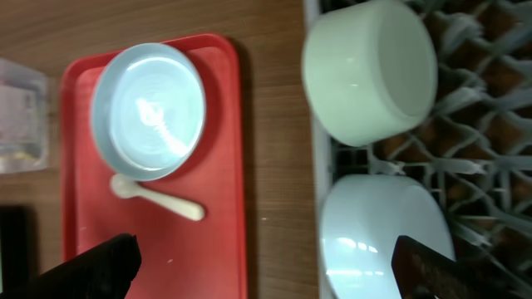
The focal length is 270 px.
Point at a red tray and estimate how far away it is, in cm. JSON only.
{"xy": [193, 268], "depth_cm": 35.4}
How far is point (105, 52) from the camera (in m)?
0.408
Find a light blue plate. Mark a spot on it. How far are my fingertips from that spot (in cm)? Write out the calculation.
Where the fingertips would meet: at (262, 247), depth: about 9.5 cm
Light blue plate: at (148, 100), depth: about 37.7 cm
Forward = object depth - fingertip depth = 37.7 - 9.5 = 28.2 cm
Right of the fingertips: about -16.1 cm
Down from the fingertips: about -10.2 cm
Total distance = sqrt(forward^2 + right^2 + down^2) = sqrt(28.2^2 + (-16.1)^2 + (-10.2)^2) = 34.0 cm
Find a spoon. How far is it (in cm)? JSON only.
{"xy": [126, 189], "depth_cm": 37.7}
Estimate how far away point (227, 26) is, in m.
0.349
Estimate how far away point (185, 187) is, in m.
0.360
